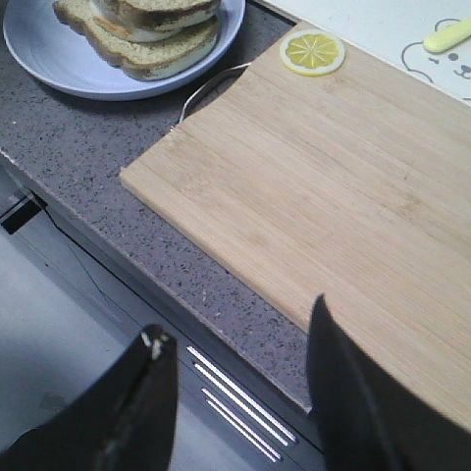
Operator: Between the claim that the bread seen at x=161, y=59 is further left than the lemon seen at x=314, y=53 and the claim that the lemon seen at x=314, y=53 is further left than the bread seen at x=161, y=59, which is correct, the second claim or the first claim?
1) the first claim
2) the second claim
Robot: 1)
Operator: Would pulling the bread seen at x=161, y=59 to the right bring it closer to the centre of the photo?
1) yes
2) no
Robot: 1)
